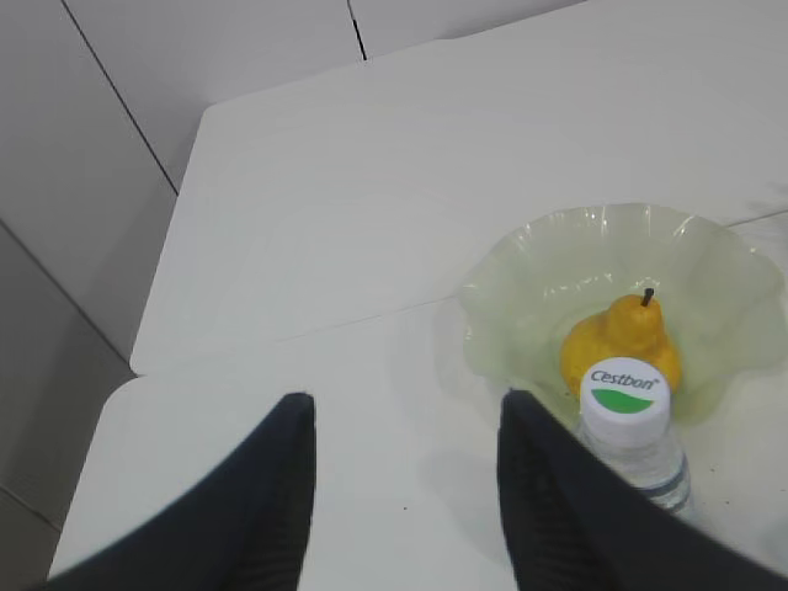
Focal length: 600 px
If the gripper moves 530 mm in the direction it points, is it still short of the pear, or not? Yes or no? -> No.
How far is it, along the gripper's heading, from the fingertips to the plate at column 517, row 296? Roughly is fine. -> About 350 mm.
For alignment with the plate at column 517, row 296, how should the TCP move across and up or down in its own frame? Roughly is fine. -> Right: 95 mm; down: 118 mm.
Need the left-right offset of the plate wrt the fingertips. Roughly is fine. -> Right: 95 mm.
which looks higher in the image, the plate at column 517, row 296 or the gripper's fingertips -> The plate at column 517, row 296.
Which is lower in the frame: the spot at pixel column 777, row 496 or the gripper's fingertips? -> The spot at pixel column 777, row 496.
